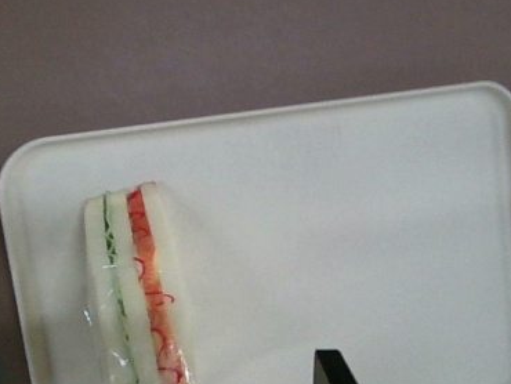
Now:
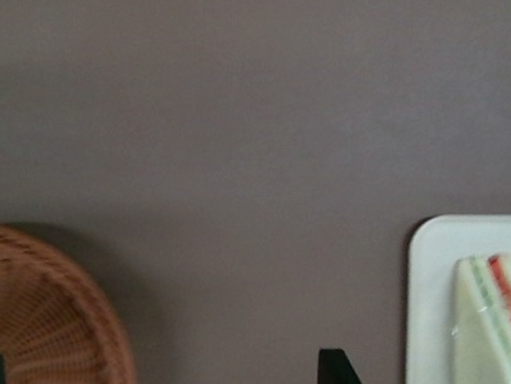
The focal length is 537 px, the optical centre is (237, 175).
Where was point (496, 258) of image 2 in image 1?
[138, 190]
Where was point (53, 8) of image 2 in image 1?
out of view
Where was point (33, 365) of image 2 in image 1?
out of view
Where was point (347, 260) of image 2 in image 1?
out of view
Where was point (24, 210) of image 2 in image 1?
out of view
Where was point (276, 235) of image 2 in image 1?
out of view
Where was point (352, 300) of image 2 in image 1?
out of view
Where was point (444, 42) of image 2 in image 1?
out of view
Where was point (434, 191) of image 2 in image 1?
[26, 102]
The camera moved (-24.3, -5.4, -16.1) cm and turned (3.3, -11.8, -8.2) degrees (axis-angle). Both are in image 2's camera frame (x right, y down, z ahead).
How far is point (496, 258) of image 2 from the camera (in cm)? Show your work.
In image 1: (138, 190)
Lens distortion: small
With the camera's turn undone = (138, 190) rotated by (-3.3, 11.8, 8.2) degrees = (246, 214)
Shift in x = 246 - 496 = -250 px
Pixels from centre = 246 - 237 = 9 px
Depth = (focal length * move right - pixels from centre * move ahead) / shift = (537 * (-24.3) - 9 * (-16.1)) / (-250) = (-13049.1 - (-144.9)) / (-250) = -12904.2 / (-250) = 51.6 cm
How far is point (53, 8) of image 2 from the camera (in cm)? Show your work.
In image 1: out of view, so can't triangulate
Estimated depth ~ 50.3 cm
